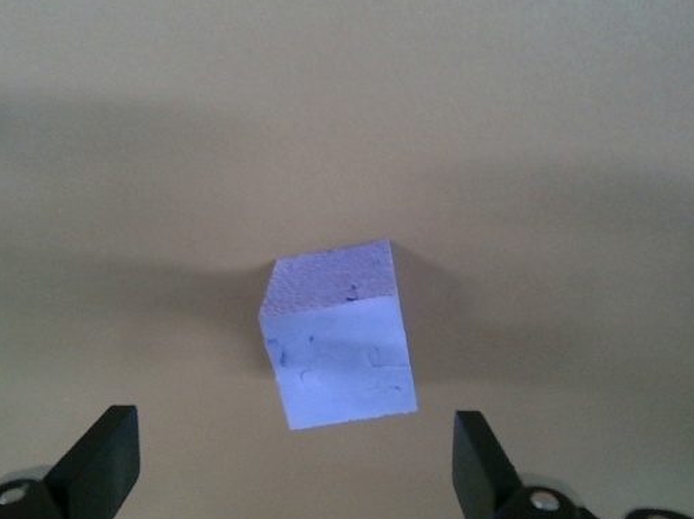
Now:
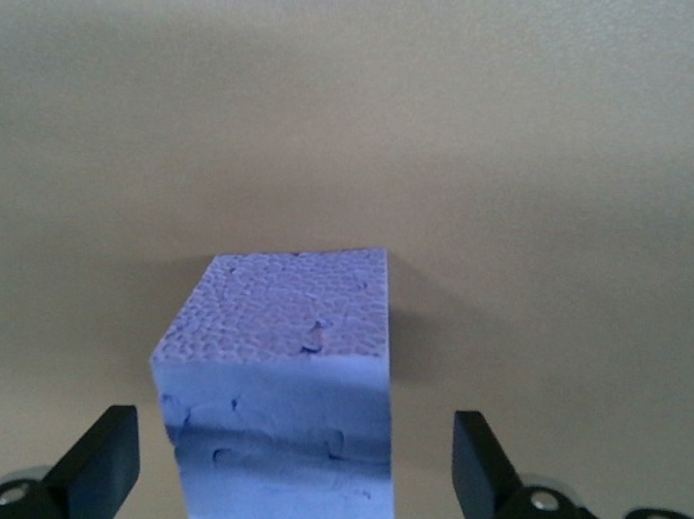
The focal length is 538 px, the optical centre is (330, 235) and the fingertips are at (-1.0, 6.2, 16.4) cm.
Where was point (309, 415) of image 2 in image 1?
[356, 339]
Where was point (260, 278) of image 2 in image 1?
[311, 267]
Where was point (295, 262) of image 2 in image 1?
[331, 256]
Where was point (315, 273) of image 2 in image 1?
[346, 260]
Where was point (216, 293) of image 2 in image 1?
[285, 280]
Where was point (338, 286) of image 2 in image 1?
[361, 264]
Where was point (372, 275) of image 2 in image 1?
[382, 255]
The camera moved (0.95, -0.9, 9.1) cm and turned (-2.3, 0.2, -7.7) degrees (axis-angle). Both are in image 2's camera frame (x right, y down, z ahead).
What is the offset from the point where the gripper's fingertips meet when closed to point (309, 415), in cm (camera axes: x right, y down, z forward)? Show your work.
Same point in image 1: (356, 339)
Lens distortion: small
Corrected for the turn = (356, 339) rotated by (2.3, -0.2, 7.7) degrees = (341, 319)
Disparity in y = 319 - 415 = -96 px
Pixels from centre = 319 - 235 = 84 px
Depth = (focal length * move down - pixels from centre * move ahead) / disparity = (538 * (-0.9) - 84 * 9.1) / (-96) = (-484.2 - 764.4) / (-96) = -1248.6 / (-96) = 13.0 cm
Right of the camera = (x - centre x) * depth / focal length = (309 - 330) * 13.0 / 538 = -0.5 cm
Down from the camera = (y - centre y) * depth / focal length = (415 - 235) * 13.0 / 538 = 4.3 cm
From the fingertips = (right, down, depth) - fingertips = (-0.5, 4.3, 13.0) - (-1.0, 6.2, 16.4) = (0.5, -1.9, -3.4) cm
Is that point where the fingertips would close? no
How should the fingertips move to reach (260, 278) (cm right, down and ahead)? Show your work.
Same point in image 1: (311, 267)
Lens distortion: small
Corrected for the turn = (311, 267) rotated by (2.3, -0.2, 7.7) degrees = (306, 242)
Disparity in x = 306 - 260 = 46 px
Pixels from centre = 306 - 330 = -24 px
Depth = (focal length * move right - pixels from centre * move ahead) / disparity = (538 * 0.95 - (-24) * 9.1) / 46 = (511.1 - (-218.4)) / 46 = 729.5 / 46 = 15.9 cm
Right of the camera = (x - centre x) * depth / focal length = (260 - 330) * 15.9 / 538 = -2.1 cm
Down from the camera = (y - centre y) * depth / focal length = (278 - 235) * 15.9 / 538 = 1.3 cm
From the fingertips = (right, down, depth) - fingertips = (-2.1, 1.3, 15.9) - (-1.0, 6.2, 16.4) = (-1.1, -4.9, -0.5) cm
Is that point where the fingertips would close? no
